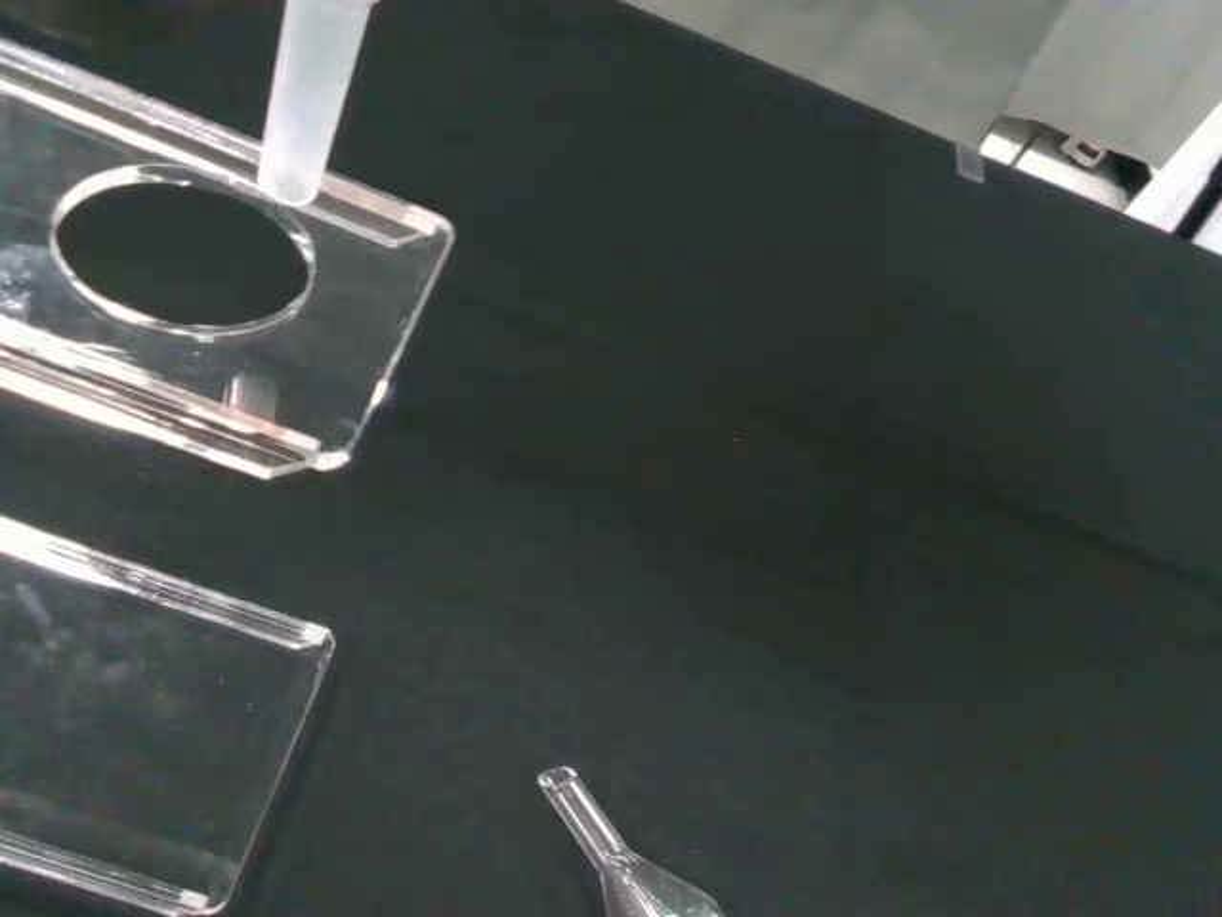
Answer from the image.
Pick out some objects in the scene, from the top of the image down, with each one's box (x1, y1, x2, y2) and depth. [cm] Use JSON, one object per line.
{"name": "clear plastic stand", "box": [0, 42, 453, 478], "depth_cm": 20.5}
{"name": "clear plastic stand", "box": [0, 518, 334, 915], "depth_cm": 34.8}

